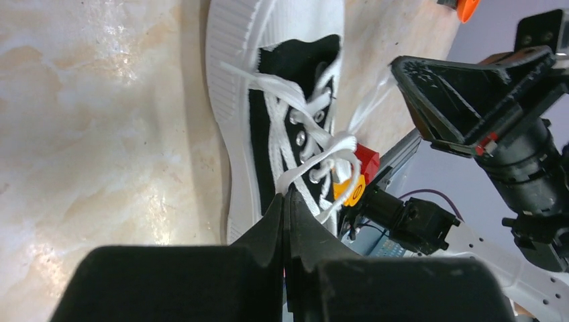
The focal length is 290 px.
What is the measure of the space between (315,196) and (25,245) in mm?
149

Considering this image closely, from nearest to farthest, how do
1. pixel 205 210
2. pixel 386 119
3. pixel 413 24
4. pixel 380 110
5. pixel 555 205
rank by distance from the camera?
pixel 205 210 → pixel 555 205 → pixel 413 24 → pixel 380 110 → pixel 386 119

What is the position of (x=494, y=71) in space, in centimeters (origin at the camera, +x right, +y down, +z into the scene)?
(15.9, -7.0, 22.3)

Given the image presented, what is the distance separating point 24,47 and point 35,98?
0.060ft

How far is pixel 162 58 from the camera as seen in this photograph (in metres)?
0.138

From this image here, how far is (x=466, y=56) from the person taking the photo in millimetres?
601

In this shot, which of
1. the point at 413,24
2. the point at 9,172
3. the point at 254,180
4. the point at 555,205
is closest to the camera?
the point at 9,172

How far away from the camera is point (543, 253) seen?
278 mm

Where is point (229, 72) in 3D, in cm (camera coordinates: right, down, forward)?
(-2.9, -4.4, 14.3)

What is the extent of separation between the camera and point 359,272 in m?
0.032

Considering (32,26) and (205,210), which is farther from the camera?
(205,210)

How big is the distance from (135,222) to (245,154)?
0.077 metres

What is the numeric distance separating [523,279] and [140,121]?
1.758ft

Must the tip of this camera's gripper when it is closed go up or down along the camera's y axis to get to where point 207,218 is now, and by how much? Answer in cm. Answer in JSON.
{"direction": "down", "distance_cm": 2.4}

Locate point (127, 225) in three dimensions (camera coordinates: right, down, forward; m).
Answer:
(-0.094, 0.037, 0.167)

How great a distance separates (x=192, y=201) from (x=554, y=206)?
1.021 feet

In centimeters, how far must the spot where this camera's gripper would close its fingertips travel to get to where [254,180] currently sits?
3.7

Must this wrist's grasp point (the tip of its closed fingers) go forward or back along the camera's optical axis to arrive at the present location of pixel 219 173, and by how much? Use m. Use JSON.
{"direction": "forward", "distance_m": 0.059}

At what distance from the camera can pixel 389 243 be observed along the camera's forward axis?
93.1 cm

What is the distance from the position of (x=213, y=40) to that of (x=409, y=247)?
1.547ft

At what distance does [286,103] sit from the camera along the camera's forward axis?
0.494 ft

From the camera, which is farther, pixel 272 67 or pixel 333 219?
pixel 333 219

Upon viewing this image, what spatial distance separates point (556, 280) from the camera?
0.415 metres

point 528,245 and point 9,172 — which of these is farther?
point 528,245

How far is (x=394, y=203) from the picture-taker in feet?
1.708

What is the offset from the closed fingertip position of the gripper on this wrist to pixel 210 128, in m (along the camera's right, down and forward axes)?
(-0.050, -0.040, 0.033)

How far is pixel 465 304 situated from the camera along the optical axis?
30mm
